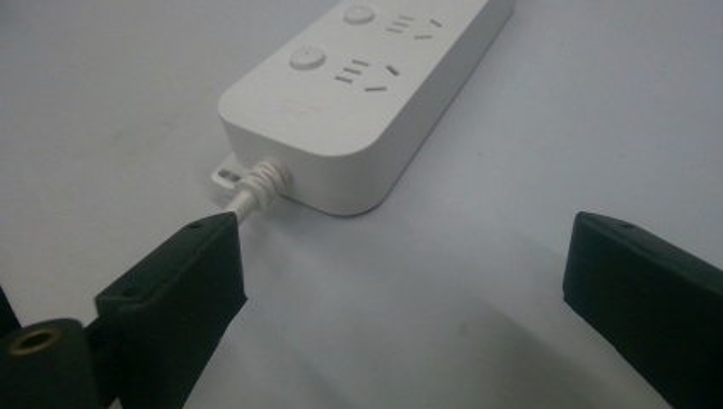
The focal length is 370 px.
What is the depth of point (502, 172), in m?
0.152
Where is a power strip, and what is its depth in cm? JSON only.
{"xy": [333, 113], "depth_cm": 13.0}
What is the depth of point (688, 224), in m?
0.132
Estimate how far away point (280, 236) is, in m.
0.139
